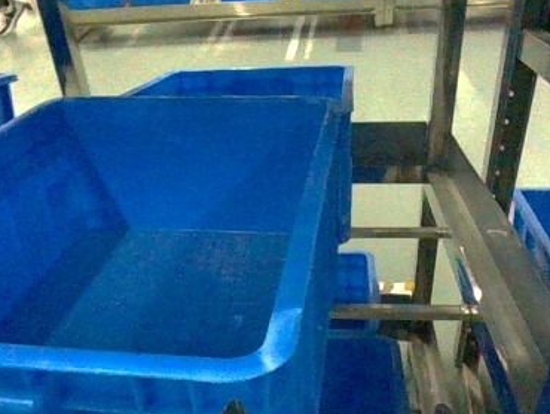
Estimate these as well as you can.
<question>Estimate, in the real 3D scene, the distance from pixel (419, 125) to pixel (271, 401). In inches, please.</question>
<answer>Between pixel (419, 125) and pixel (271, 401), the distance is 34.1 in.</answer>
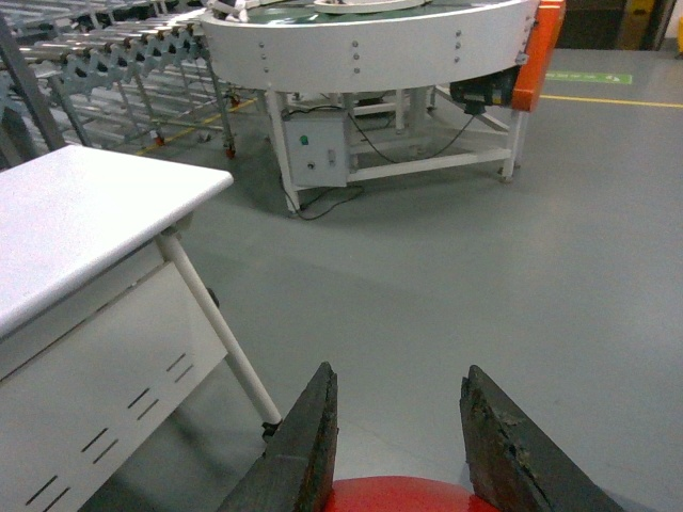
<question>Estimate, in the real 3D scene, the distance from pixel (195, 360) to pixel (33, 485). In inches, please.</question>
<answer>Between pixel (195, 360) and pixel (33, 485), the distance is 12.7 in.</answer>
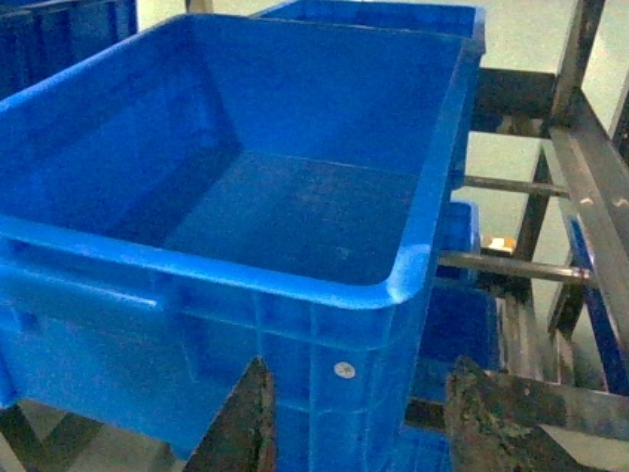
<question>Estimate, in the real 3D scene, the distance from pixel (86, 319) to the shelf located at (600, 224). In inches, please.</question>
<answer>Between pixel (86, 319) and the shelf located at (600, 224), the distance is 23.6 in.</answer>
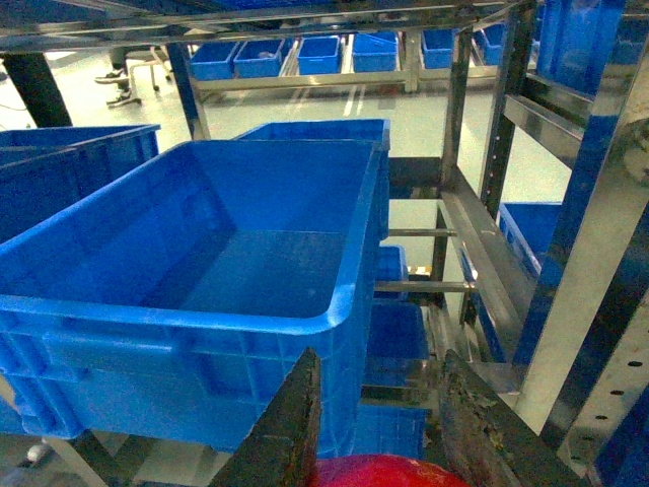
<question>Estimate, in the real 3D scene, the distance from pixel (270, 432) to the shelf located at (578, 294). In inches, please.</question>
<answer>Between pixel (270, 432) and the shelf located at (578, 294), the distance is 12.8 in.</answer>
